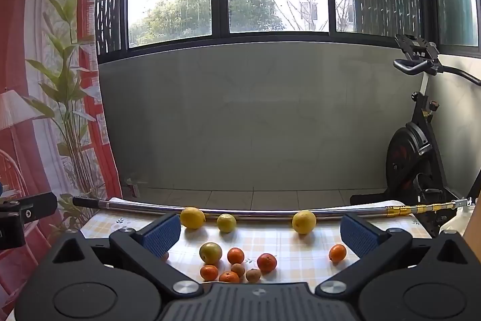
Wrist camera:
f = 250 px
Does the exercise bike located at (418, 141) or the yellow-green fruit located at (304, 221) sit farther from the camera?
The exercise bike

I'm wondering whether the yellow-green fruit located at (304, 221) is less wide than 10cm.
Yes

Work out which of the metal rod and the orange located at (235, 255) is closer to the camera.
The orange

